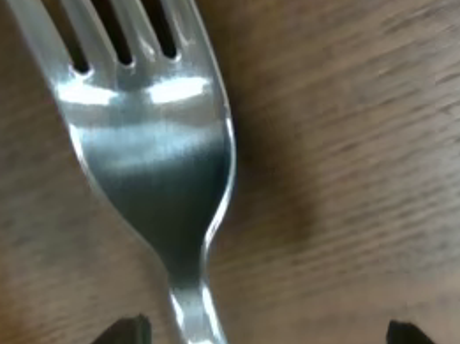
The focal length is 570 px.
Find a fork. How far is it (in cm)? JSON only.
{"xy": [143, 103], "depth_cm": 9.3}
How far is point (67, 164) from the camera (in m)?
0.103
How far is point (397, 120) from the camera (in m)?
0.101
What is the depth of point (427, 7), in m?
0.092
